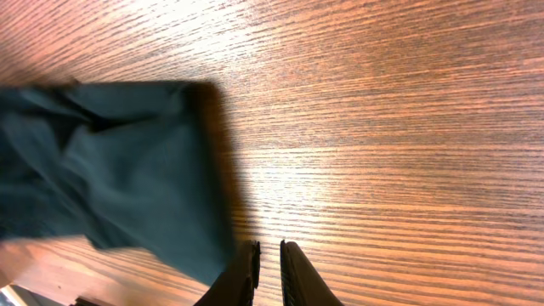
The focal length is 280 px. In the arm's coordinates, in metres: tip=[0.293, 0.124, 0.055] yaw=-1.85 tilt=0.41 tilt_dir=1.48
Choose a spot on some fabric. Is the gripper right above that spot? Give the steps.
Fabric: pixel (108, 174)
Where the gripper would land: (319, 162)
Offset right in the picture: about -0.157 m
Offset up in the picture: about -0.042 m
Picture right, in the arm's axes = (cos(yaw), sin(yaw)) = (cos(-1.85), sin(-1.85)) = (-0.276, -0.961)
Picture up, in the arm's axes = (-sin(yaw), cos(yaw)) = (0.961, -0.276)
Move = offset right * picture right + offset up * picture up = -0.157 * (-0.276, -0.961) + (-0.042) * (0.961, -0.276) = (0.003, 0.162) m
Target = tip + move = (0.293, 0.124) + (0.003, 0.162) = (0.296, 0.286) m
Distance to move = sqrt(0.003^2 + 0.162^2) = 0.162 m
Lined up (within 0.02 m)? 0.162 >= 0.02, so no
